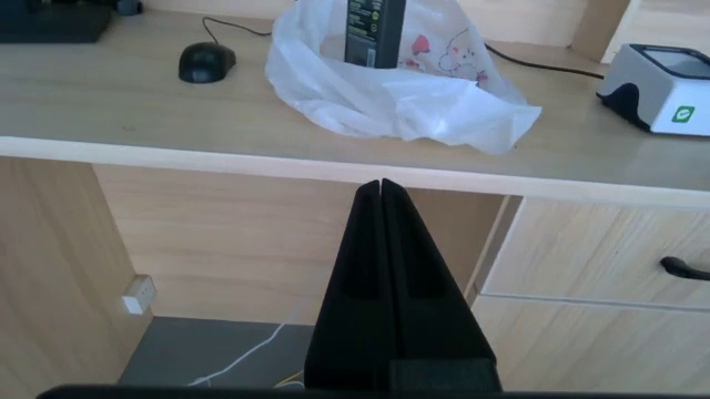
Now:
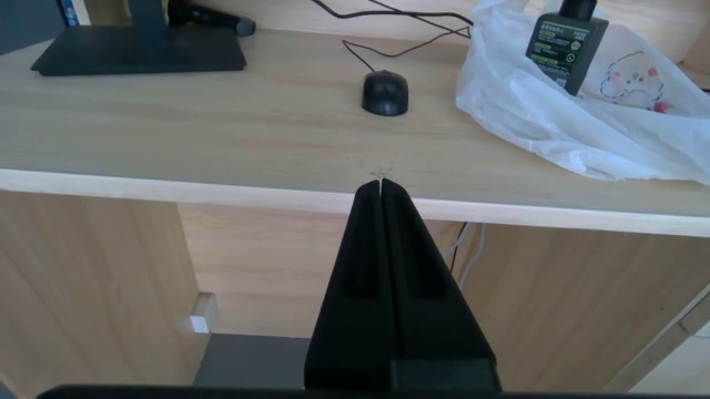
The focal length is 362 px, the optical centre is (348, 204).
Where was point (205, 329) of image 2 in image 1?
[139, 310]
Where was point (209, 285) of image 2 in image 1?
[144, 267]
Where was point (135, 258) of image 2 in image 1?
[43, 234]
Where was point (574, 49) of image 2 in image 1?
[375, 19]
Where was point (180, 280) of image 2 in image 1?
[107, 260]
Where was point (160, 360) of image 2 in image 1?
[79, 336]
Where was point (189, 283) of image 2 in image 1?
[121, 265]
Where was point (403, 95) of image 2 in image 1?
[221, 64]
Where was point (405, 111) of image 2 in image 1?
[220, 78]
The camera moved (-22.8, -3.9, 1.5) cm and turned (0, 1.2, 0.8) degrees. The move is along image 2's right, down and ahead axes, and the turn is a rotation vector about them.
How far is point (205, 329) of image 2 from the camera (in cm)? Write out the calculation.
Same point in image 1: (139, 310)
Lens distortion: small
Corrected for the turn = (139, 310) rotated by (0, -1.2, -0.8) degrees = (130, 314)
Shift in x = 130 - 205 = -75 px
Pixels from centre = 130 - 348 = -218 px
Depth = (focal length * move right - pixels from centre * move ahead) / shift = (362 * (-22.8) - (-218) * 1.5) / (-75) = (-8253.6 - (-327)) / (-75) = -7926.6 / (-75) = 105.7 cm
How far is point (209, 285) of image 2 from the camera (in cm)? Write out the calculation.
Same point in image 1: (144, 267)
Lens distortion: small
Corrected for the turn = (144, 267) rotated by (0, -1.2, -0.8) degrees = (135, 271)
Shift in x = 135 - 209 = -74 px
Pixels from centre = 135 - 348 = -213 px
Depth = (focal length * move right - pixels from centre * move ahead) / shift = (362 * (-22.8) - (-213) * 1.5) / (-74) = (-8253.6 - (-319.5)) / (-74) = -7934.1 / (-74) = 107.2 cm
